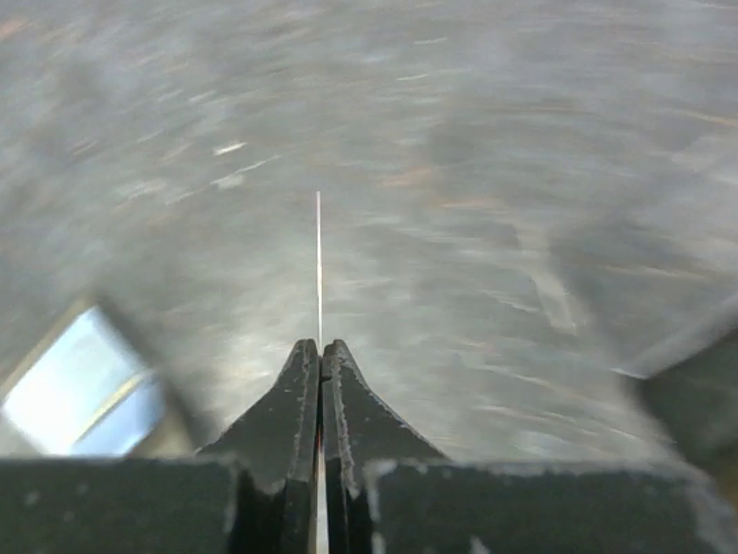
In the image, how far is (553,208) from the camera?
1.223 feet

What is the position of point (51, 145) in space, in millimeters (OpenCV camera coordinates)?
(-247, -103, 446)

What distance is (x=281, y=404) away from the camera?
0.10 m

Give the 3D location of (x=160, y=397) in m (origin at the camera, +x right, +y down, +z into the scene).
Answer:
(-0.147, 0.085, 0.406)

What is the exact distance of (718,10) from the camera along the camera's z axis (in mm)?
369

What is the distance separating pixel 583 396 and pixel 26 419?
38.7cm

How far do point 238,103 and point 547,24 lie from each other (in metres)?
0.21

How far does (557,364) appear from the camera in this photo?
0.36 metres

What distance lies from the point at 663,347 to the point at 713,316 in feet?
0.11

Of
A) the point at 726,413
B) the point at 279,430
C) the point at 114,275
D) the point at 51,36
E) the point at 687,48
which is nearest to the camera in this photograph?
the point at 279,430

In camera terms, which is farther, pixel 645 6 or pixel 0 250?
pixel 0 250

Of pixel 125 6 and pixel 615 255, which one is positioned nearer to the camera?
pixel 615 255

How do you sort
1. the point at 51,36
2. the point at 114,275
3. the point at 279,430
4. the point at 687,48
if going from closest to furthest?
the point at 279,430 < the point at 687,48 < the point at 114,275 < the point at 51,36

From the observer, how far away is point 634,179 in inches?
14.42

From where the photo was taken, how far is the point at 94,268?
1.401 ft

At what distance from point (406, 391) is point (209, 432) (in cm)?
13.8

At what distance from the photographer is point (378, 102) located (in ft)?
1.31

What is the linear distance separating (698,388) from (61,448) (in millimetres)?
420

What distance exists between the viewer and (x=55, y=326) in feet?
1.40

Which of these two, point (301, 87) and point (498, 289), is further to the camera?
point (301, 87)

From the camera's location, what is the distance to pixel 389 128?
397 mm

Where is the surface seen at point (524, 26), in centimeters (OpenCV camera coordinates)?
(9.9, -16.0, 38.9)

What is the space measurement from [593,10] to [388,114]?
141 mm
